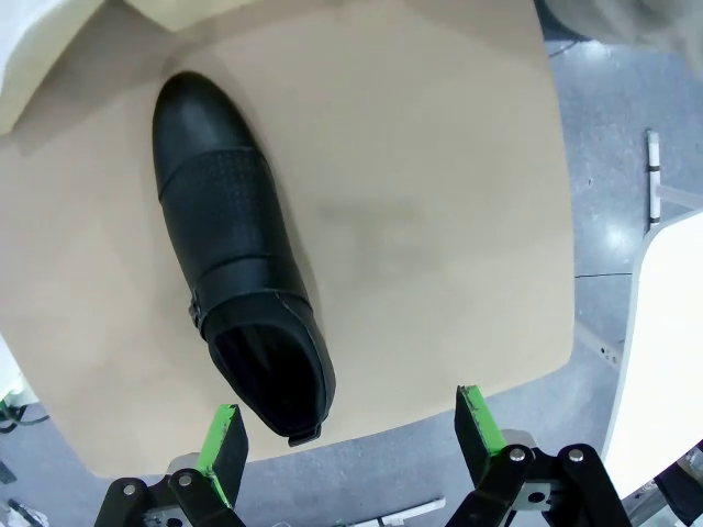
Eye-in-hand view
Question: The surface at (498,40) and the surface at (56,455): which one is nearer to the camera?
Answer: The surface at (498,40).

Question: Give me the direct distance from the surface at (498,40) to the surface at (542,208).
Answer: 0.154 metres.

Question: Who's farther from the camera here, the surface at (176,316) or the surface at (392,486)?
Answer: The surface at (392,486).

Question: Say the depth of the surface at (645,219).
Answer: 1.346 metres.

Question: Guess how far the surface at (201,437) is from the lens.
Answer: 0.376 metres.

